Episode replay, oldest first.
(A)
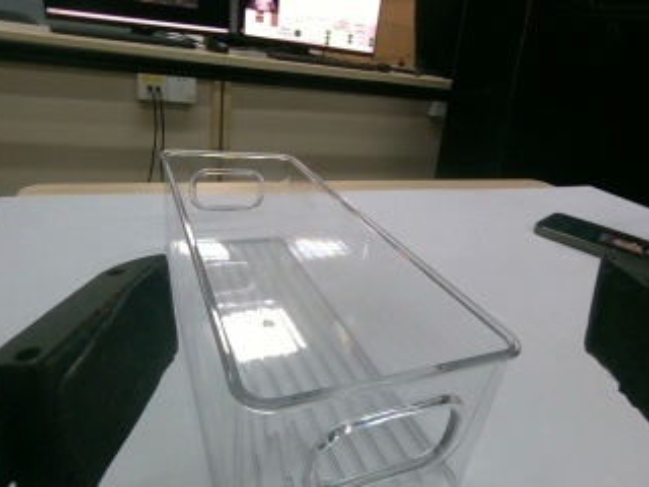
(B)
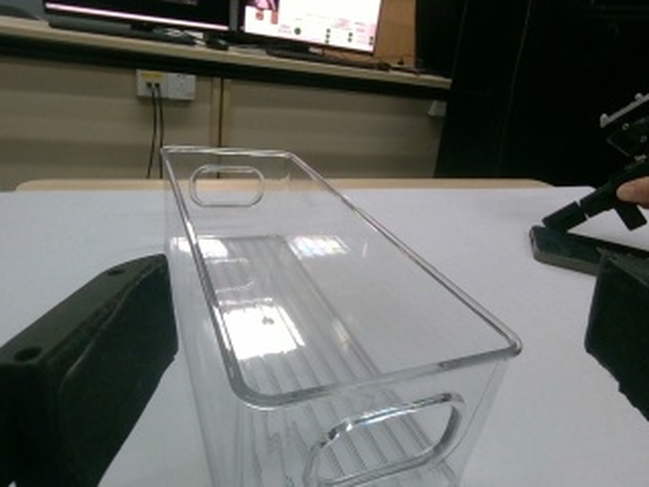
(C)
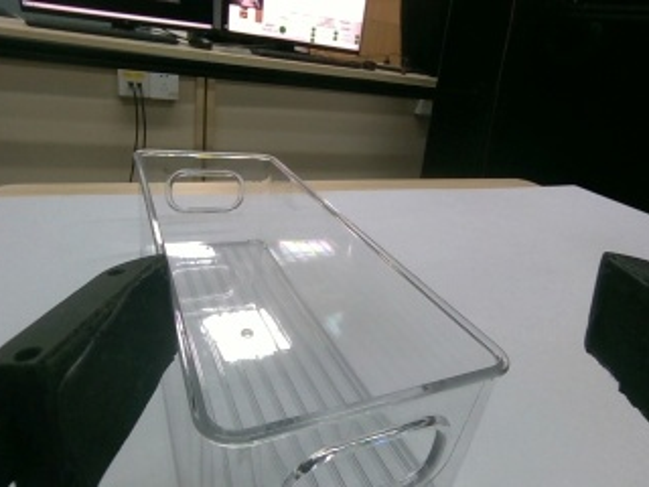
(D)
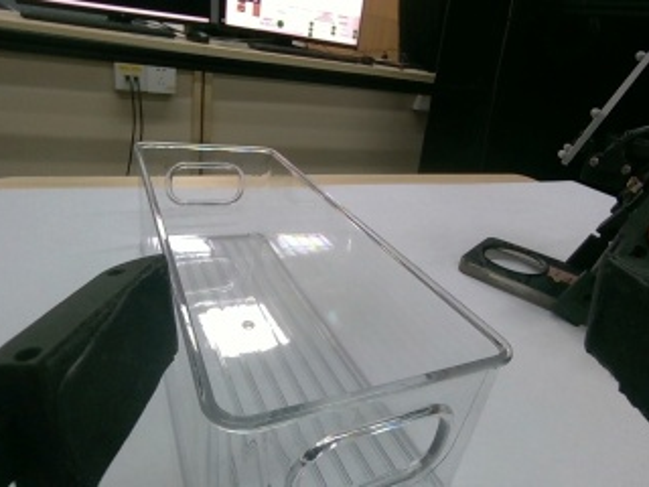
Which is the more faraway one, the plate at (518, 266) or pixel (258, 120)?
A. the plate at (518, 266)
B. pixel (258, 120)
B

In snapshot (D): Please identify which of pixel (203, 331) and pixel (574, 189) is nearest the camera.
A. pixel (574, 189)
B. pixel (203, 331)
B

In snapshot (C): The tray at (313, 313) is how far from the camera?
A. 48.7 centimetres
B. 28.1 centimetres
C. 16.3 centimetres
B

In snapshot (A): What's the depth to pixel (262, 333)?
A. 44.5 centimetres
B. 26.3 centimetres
B

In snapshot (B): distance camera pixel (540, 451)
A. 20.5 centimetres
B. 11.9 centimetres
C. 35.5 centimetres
A

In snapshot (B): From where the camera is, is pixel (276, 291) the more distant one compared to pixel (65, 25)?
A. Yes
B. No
B

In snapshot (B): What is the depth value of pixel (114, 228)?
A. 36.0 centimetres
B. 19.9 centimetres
A

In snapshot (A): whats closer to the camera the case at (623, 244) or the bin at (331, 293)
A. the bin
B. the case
A

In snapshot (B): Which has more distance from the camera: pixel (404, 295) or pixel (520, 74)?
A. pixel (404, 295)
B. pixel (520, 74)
B

